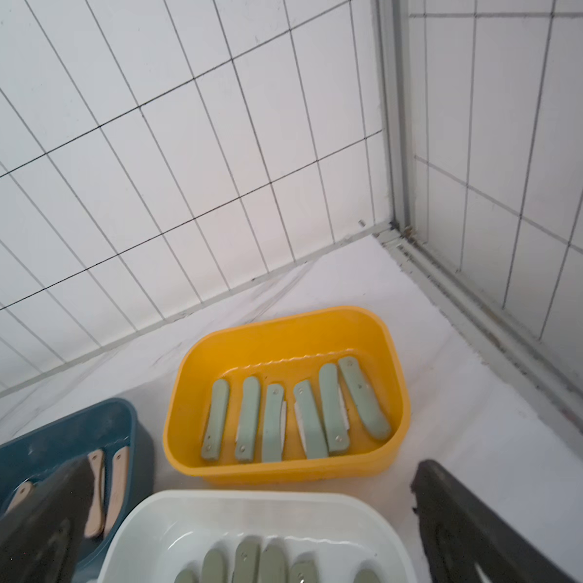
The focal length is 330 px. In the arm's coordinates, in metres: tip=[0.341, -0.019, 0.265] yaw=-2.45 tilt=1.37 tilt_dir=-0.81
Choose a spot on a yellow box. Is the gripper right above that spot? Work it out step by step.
Yellow box: at (282, 349)
Going straight down, the gripper lands: below the picture
Gap right in the picture: about -0.038 m
Gap up in the picture: about 0.239 m
Picture right, in the arm's axes = (cos(yaw), sin(yaw)) = (cos(-2.45), sin(-2.45)) = (-0.770, -0.638)
Picture up, in the arm's axes = (-sin(yaw), cos(yaw)) = (0.638, -0.770)
Move = gap right * picture right + gap up * picture up = -0.038 * (-0.770, -0.638) + 0.239 * (0.638, -0.770) = (0.182, -0.160) m
Goal = tip + move = (0.341, -0.019) + (0.182, -0.160) = (0.523, -0.179) m
Distance to move = sqrt(0.182^2 + (-0.160)^2) = 0.242 m
Lined up (within 0.02 m)? 0.242 >= 0.02, so no
